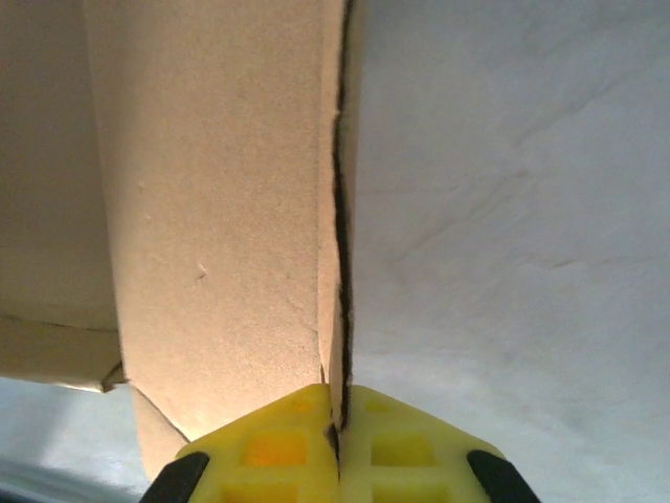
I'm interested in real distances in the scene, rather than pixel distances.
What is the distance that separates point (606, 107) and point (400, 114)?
0.339 feet

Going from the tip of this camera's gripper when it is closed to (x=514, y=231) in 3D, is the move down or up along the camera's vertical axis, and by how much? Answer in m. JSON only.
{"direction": "up", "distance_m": 0.047}

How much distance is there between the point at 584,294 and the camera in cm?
22.7

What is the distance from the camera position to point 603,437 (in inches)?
9.49

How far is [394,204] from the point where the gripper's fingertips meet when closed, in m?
0.16

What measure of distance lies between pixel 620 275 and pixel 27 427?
0.43 m

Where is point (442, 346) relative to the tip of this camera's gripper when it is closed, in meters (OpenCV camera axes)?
(0.066, 0.021, 0.156)

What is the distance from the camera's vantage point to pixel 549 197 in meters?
0.22

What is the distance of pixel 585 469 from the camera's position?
0.25 m

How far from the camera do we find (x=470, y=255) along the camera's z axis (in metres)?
0.23

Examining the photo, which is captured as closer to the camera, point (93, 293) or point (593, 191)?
point (593, 191)

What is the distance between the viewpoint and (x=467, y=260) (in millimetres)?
235

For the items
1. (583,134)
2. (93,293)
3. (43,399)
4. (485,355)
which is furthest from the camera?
(43,399)

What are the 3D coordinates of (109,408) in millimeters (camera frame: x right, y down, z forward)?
(-166, 117, 307)

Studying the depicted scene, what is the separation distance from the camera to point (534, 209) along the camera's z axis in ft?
0.73

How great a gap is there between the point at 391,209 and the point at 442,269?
0.05 metres

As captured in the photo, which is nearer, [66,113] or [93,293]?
[66,113]

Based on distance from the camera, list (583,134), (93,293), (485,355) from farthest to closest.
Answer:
(93,293)
(485,355)
(583,134)

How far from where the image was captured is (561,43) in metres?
0.20

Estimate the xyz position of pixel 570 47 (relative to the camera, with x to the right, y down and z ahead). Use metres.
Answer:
(0.120, -0.103, 0.204)

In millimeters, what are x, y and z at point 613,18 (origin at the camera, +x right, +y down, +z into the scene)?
(138, -114, 198)

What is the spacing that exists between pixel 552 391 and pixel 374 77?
0.21 metres

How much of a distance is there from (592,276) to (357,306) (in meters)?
0.13

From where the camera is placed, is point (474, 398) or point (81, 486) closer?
point (474, 398)

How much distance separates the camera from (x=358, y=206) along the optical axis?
0.787 feet

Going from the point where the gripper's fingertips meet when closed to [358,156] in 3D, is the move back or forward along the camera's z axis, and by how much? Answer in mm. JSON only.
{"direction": "forward", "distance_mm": 142}
